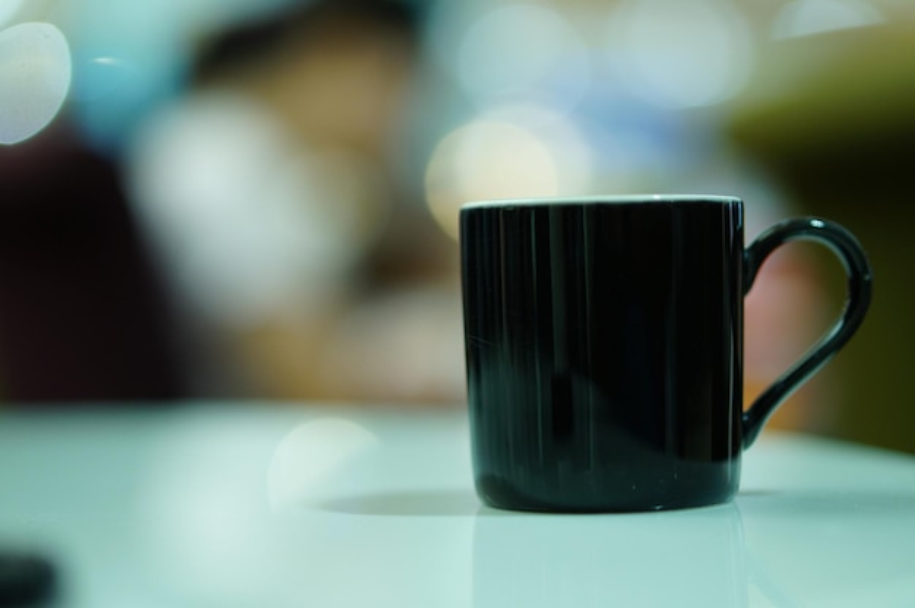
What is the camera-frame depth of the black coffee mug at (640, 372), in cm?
56.2
